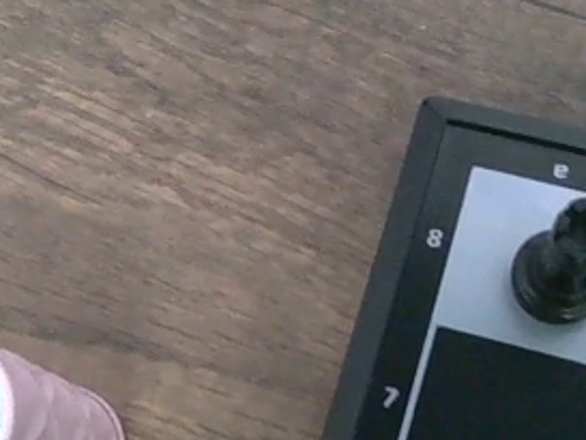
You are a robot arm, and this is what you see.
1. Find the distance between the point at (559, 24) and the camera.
7.6 inches
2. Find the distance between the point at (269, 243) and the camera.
7.1 inches
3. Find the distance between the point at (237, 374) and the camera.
6.7 inches
